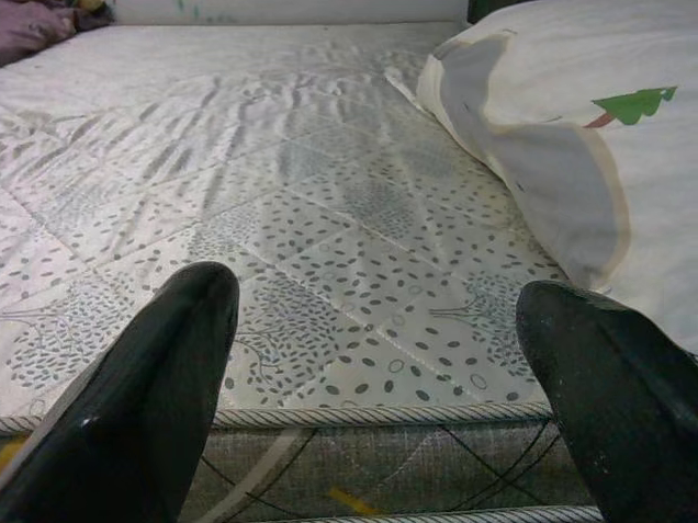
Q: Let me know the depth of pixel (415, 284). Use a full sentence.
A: As far as I can tell, pixel (415, 284) is 0.348 m from the camera.
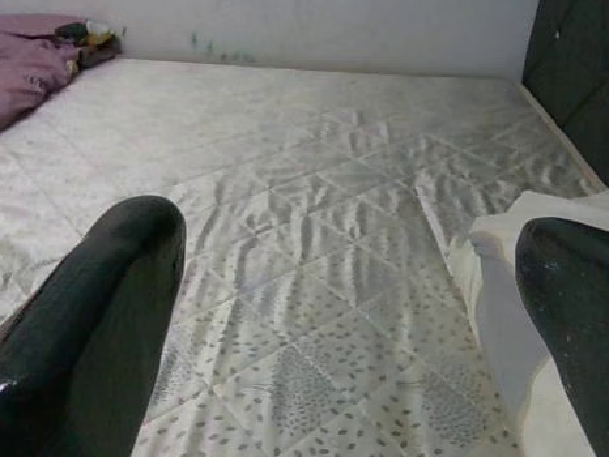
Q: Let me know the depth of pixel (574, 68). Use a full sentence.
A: As far as I can tell, pixel (574, 68) is 1.011 m from the camera.
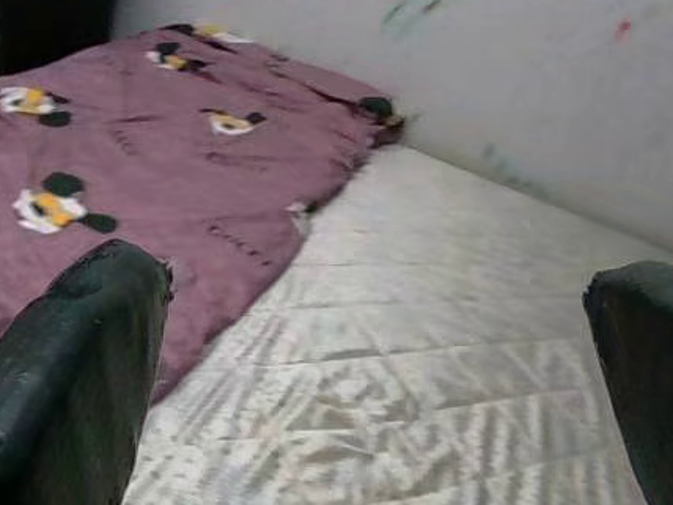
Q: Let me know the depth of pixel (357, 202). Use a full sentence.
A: As far as I can tell, pixel (357, 202) is 1.138 m from the camera.
